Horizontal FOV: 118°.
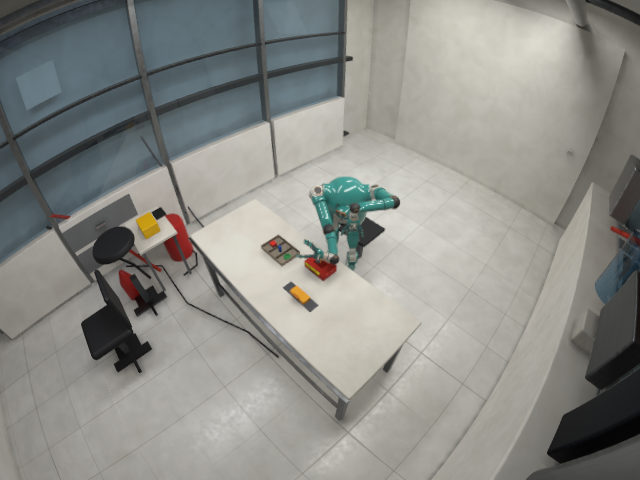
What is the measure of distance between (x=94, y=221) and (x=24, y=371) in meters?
2.04

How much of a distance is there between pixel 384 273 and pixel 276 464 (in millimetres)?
2202

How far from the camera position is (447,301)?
3036 mm

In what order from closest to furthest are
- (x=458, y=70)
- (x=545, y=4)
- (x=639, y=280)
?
(x=639, y=280) < (x=545, y=4) < (x=458, y=70)

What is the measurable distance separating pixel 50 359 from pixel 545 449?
4376 millimetres

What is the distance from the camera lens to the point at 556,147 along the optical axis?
3318 mm

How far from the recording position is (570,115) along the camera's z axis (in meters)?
2.93

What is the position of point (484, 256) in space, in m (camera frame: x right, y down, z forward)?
(2.045, 0.205, 3.482)

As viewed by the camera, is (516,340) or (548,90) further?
(548,90)

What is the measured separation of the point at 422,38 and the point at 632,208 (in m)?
3.78

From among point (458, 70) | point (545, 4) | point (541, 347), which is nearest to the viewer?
point (541, 347)

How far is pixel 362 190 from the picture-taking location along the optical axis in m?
2.38

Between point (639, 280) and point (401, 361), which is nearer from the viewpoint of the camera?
point (639, 280)

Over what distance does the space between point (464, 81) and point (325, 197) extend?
10.846 feet

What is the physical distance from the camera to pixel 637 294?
1.01m

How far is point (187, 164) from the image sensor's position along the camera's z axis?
336.9 centimetres

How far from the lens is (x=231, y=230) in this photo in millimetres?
2549

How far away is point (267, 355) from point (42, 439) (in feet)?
8.58

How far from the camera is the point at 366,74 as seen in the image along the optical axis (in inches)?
202.25

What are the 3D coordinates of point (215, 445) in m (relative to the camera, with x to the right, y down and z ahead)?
(-0.842, 1.655, 2.020)

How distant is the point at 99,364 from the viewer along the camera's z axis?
2415 mm

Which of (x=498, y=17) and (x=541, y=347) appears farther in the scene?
(x=498, y=17)

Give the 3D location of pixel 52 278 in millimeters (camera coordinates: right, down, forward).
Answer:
(-3082, 444, 2619)
